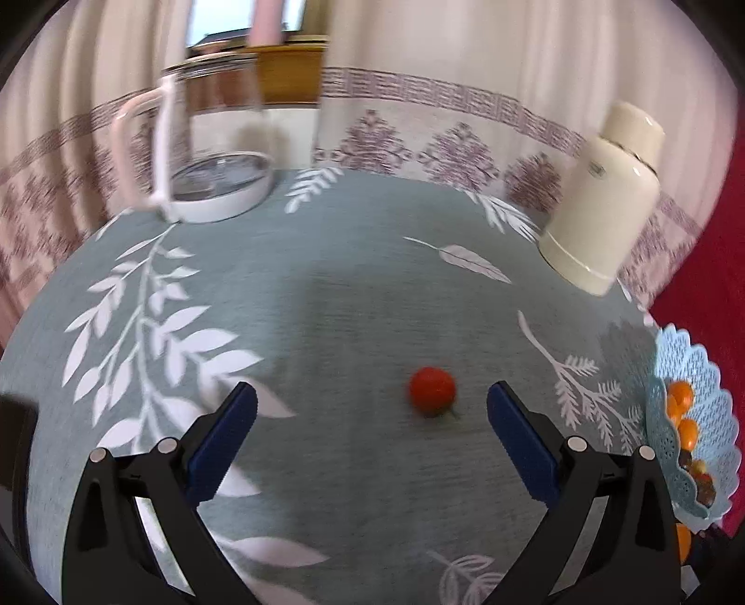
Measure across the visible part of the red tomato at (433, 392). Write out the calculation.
Actual size ~ 2.8 cm
Opposite edges: (407, 392), (457, 392)
Size in pixels = 457 - 407 = 50 px
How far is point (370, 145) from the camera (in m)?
0.42
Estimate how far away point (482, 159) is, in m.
0.42
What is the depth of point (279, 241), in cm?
25.5
